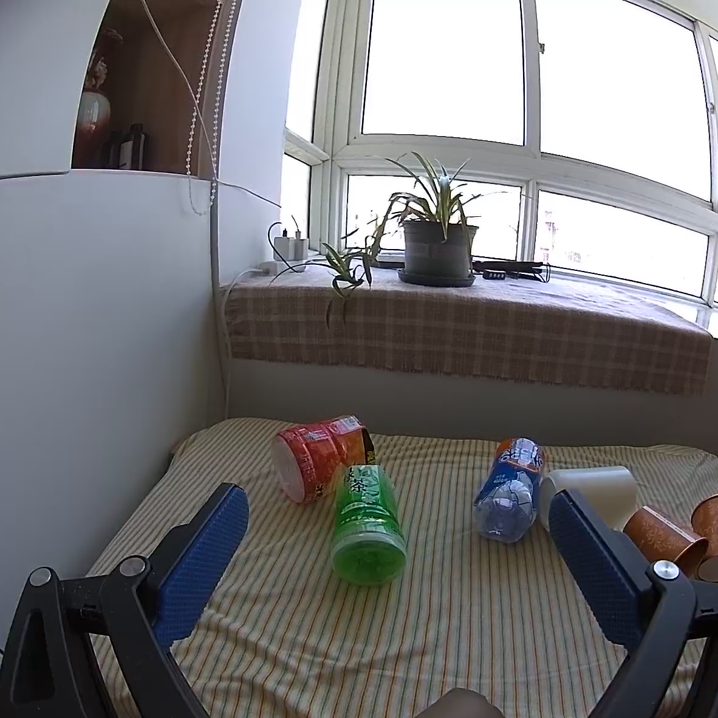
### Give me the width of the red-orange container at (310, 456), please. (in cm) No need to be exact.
10 cm

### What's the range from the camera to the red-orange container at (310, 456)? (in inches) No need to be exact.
14 in

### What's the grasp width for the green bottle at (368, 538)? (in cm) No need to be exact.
5 cm

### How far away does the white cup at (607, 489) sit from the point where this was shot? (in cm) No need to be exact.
32 cm

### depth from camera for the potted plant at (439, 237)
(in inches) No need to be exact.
24 in

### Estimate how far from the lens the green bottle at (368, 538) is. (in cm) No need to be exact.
28 cm

